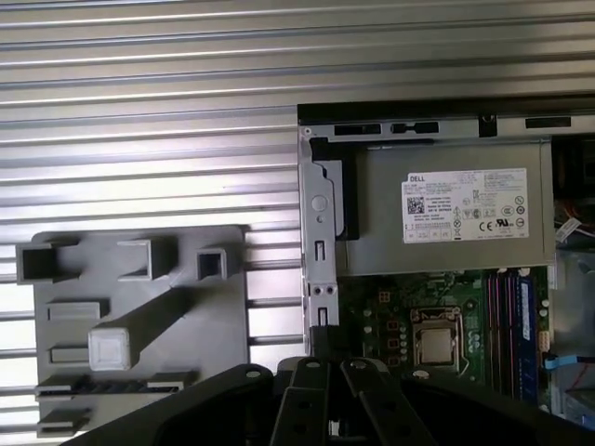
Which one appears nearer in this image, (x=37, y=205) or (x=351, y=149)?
(x=351, y=149)

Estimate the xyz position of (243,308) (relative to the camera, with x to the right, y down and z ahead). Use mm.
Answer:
(-56, 84, 376)

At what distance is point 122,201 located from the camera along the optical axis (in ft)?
1.24

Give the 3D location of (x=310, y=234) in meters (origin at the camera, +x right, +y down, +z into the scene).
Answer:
(0.007, 0.004, 0.208)

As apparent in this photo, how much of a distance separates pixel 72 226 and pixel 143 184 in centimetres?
8.6

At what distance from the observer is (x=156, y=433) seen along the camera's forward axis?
8.1 cm

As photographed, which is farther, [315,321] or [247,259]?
[247,259]

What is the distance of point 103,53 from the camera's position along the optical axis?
37.5 centimetres

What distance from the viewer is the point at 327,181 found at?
0.681 feet

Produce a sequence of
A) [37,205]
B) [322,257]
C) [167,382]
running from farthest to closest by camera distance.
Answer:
[37,205] → [167,382] → [322,257]

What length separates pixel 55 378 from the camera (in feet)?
1.21

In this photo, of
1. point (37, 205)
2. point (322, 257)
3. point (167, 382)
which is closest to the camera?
point (322, 257)

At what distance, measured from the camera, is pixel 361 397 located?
9.6 cm

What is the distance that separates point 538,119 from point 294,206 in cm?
22.4

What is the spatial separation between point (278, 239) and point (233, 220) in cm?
5.0

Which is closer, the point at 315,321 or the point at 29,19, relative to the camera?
the point at 315,321

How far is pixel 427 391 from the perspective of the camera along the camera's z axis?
108 millimetres

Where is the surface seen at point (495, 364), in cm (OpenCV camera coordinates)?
(19.8, 13.8, 36.5)

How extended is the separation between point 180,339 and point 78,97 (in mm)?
272

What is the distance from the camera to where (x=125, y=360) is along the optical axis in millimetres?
237

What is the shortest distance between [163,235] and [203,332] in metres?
0.11

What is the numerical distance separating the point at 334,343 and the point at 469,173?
144 mm

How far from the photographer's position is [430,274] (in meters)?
0.37
